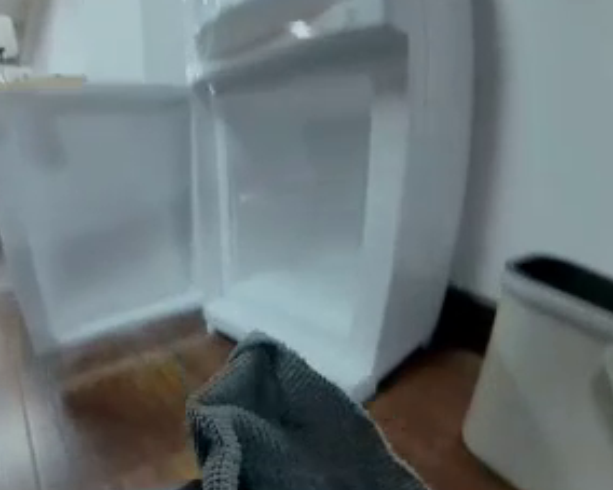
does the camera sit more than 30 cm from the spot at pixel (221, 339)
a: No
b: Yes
b
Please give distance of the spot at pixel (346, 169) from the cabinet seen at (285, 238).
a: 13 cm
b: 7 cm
a
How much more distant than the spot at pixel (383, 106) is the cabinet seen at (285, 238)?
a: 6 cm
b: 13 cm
b
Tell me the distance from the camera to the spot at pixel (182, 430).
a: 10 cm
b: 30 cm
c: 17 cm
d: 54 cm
b
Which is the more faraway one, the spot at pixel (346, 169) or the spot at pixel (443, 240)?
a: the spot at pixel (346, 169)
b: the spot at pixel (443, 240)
b
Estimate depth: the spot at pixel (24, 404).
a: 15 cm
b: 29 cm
b
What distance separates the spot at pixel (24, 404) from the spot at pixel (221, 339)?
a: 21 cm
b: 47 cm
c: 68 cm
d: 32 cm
d
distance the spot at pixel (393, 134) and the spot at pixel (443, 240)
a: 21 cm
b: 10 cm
a
